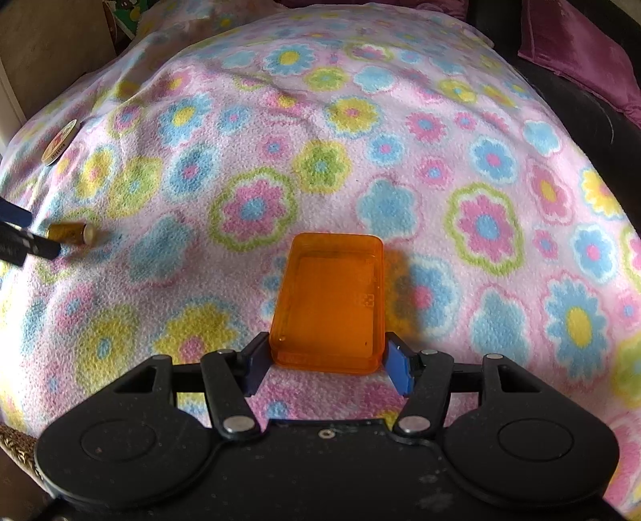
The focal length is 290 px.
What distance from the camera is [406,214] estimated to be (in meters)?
0.21

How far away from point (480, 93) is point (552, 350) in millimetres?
300

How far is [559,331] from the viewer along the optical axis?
5.97 inches

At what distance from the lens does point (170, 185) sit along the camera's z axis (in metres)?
0.23

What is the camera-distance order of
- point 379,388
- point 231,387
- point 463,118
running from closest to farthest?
point 231,387 < point 379,388 < point 463,118

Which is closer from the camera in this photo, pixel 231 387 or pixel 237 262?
pixel 231 387

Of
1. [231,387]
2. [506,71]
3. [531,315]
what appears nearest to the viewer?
[231,387]

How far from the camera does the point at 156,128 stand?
0.25m

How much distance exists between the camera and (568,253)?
184 mm

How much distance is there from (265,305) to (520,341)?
160mm

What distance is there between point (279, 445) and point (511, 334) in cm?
16.2

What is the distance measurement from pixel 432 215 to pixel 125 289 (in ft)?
0.74

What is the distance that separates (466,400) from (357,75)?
329 millimetres

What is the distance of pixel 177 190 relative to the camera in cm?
22.7

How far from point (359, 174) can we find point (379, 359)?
0.15m

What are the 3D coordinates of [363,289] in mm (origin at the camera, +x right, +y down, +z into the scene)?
(19, 13, 156)

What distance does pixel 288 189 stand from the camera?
9.00 inches

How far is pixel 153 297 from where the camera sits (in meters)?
0.17

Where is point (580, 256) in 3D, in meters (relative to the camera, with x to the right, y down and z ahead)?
(0.205, -0.007, 0.179)

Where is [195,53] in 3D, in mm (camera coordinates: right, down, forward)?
(-197, -316, 332)

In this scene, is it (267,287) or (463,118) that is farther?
(463,118)

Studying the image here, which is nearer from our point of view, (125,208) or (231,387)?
(231,387)

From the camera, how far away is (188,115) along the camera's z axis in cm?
25.5
